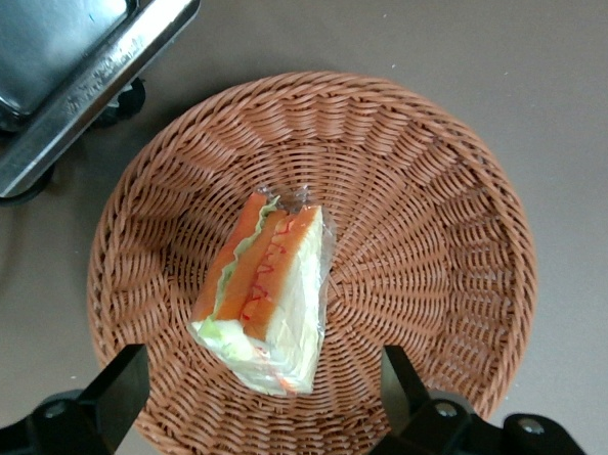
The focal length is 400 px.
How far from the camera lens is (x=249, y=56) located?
0.284 meters

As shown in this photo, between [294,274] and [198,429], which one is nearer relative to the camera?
[294,274]

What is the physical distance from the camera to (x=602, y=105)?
0.314 metres

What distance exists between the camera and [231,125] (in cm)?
24.8

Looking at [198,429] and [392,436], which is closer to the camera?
[392,436]

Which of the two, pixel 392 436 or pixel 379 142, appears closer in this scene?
pixel 392 436

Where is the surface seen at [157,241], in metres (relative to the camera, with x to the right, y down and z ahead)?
(-0.102, 0.010, 0.275)

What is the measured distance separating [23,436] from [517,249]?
0.876ft

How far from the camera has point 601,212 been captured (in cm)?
32.6

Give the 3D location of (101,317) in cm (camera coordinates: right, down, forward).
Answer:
(-12.7, 5.7, 24.6)

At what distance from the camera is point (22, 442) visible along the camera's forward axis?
0.315 feet

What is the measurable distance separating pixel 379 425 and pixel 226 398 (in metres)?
0.119

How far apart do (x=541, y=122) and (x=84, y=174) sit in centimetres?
35.0

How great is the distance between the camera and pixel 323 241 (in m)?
0.258

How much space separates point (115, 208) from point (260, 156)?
10.2 centimetres

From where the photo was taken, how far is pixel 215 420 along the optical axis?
290 millimetres

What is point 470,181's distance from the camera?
0.263m
